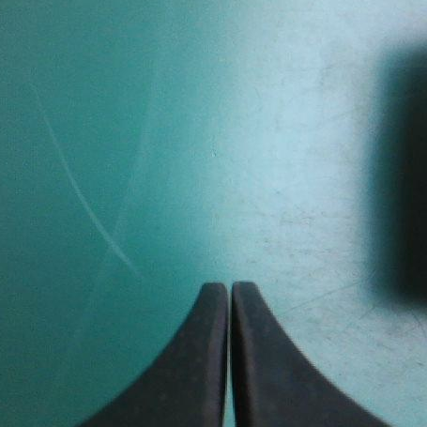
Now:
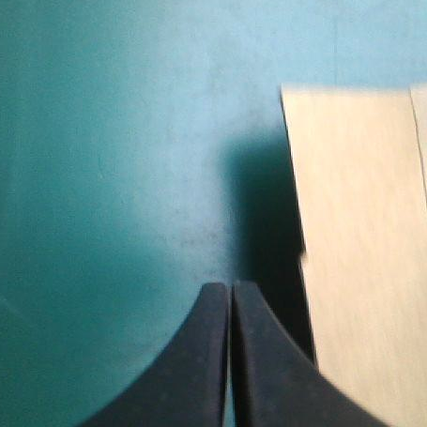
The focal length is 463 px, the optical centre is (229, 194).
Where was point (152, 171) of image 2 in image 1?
[258, 154]
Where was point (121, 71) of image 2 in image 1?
[238, 62]
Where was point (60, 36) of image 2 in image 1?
[188, 29]
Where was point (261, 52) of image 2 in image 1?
[370, 49]
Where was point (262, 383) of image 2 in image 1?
on the gripper
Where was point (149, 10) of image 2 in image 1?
[267, 8]
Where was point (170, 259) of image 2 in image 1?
[268, 237]
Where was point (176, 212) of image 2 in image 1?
[277, 194]
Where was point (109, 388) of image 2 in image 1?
hidden
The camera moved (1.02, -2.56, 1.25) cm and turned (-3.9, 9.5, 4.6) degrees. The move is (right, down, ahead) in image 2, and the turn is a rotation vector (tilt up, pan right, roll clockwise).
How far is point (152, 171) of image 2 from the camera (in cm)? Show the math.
Same point in image 1: (258, 154)
Lens distortion: small
Without the rotation = (258, 154) rotated by (3.9, -9.5, -4.6) degrees = (176, 123)
Parallax in y = 123 - 171 = -48 px
Pixels from centre = 123 - 194 = -71 px
Depth = (focal length * move down - pixels from centre * move ahead) / parallax = (463 * (-2.56) - (-71) * 1.25) / (-48) = (-1185.28 - (-88.75)) / (-48) = -1096.53 / (-48) = 22.8 cm
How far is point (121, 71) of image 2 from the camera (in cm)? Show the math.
Same point in image 1: (238, 62)
Lens distortion: small
Without the rotation = (238, 62) rotated by (3.9, -9.5, -4.6) degrees = (148, 28)
Parallax in y = 28 - 71 = -43 px
Pixels from centre = 28 - 194 = -166 px
Depth = (focal length * move down - pixels from centre * move ahead) / parallax = (463 * (-2.56) - (-166) * 1.25) / (-43) = (-1185.28 - (-207.5)) / (-43) = -977.78 / (-43) = 22.7 cm
